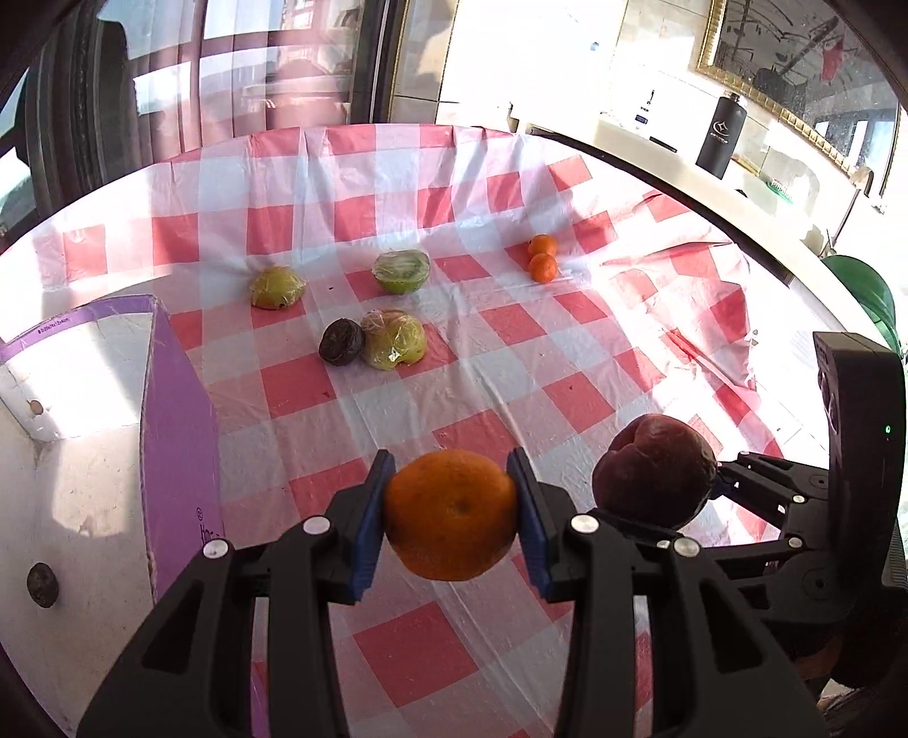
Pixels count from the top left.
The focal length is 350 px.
After a quarter turn counterclockwise, is the wrinkled dark-red fruit seen at (654, 475) above or below the mandarin seen at (449, 503)? Answer in JSON. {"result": "above"}
From the camera's view, is it untrue that the wrinkled dark-red fruit seen at (654, 475) is not to the left of the mandarin seen at (449, 503)? Answer in JSON. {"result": "no"}
Rotate this image 180 degrees: would the mandarin seen at (449, 503) then appear higher than the green fruit seen at (402, 272)? Answer in JSON. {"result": "yes"}
